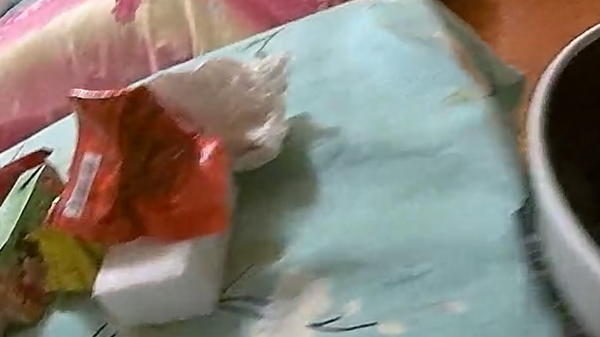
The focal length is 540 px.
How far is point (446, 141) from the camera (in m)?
0.22
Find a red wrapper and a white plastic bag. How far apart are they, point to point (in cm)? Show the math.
Red wrapper: at (146, 175), depth ≈ 21.4 cm
White plastic bag: at (236, 101), depth ≈ 23.7 cm
Difference across the image ≈ 5.1 cm
Depth difference = 23.7 − 21.4 = 2.3 cm
Distance = √(difference across the image² + depth difference²) = √(5.1² + 2.3²) = 5.6 cm
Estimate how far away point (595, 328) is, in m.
0.12
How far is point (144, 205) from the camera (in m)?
0.22
